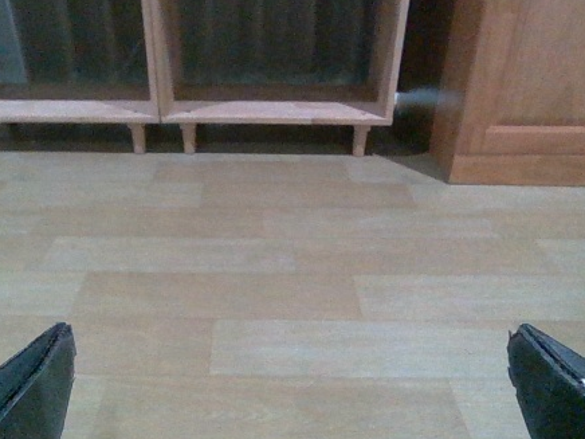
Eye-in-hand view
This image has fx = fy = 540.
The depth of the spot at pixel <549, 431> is 3.6 in.
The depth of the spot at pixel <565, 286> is 39.1 in.
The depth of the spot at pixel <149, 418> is 27.5 in.
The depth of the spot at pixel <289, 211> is 46.2 in.
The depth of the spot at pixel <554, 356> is 3.6 in.
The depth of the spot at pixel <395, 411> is 29.1 in.
